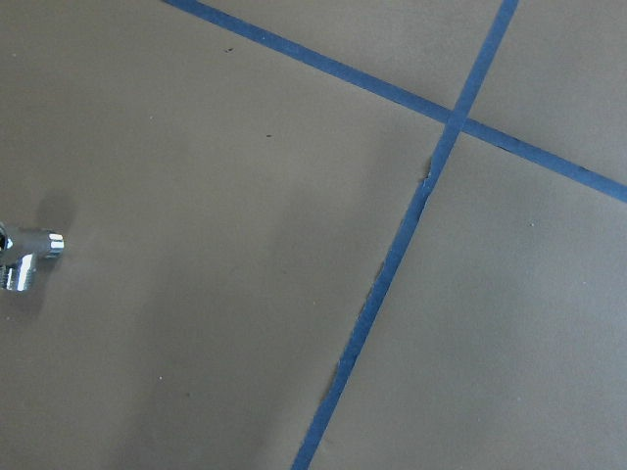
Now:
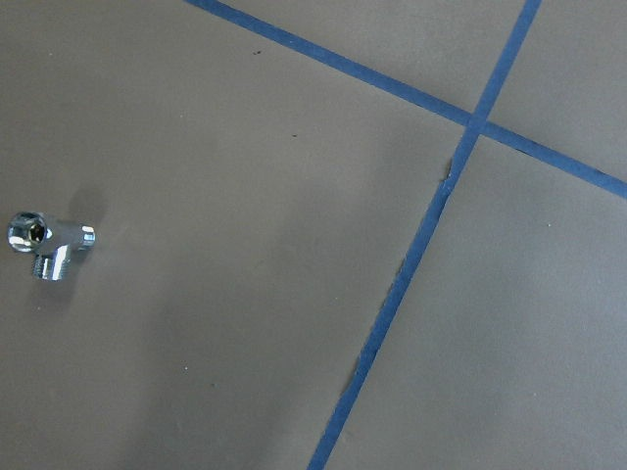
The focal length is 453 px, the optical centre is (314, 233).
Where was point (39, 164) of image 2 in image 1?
[5, 170]
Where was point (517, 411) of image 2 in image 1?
[501, 417]
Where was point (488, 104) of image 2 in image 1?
[468, 100]
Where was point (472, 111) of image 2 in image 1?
[452, 107]
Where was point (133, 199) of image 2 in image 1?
[103, 204]
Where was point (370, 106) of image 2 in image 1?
[347, 104]
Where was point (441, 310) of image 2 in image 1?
[422, 314]
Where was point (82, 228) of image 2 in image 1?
[49, 236]
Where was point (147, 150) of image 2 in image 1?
[116, 153]
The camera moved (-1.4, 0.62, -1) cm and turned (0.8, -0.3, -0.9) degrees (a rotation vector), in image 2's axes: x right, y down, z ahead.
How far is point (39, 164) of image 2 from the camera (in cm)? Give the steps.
In image 1: (5, 170)
Lens distortion: small
Corrected for the turn = (5, 170) rotated by (-0.8, 0.3, 0.9) degrees = (10, 172)
Parallax in x = 10 − 39 = -29 px
Pixels from centre = 10 − 314 = -304 px
Depth = (focal length × move right − pixels from centre × move ahead) / parallax = (453 × (-1.4) − (-304) × (-1)) / (-29) = (-634.2 − 304) / (-29) = -938.2 / (-29) = 32.4 cm
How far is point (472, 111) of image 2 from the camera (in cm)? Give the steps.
In image 1: (452, 107)
Lens distortion: small
Corrected for the turn = (452, 107) rotated by (-0.8, 0.3, 0.9) degrees = (456, 116)
Parallax in x = 456 − 472 = -16 px
Pixels from centre = 456 − 314 = 142 px
Depth = (focal length × move right − pixels from centre × move ahead) / parallax = (453 × (-1.4) − 142 × (-1)) / (-16) = (-634.2 − (-142)) / (-16) = -492.2 / (-16) = 30.8 cm
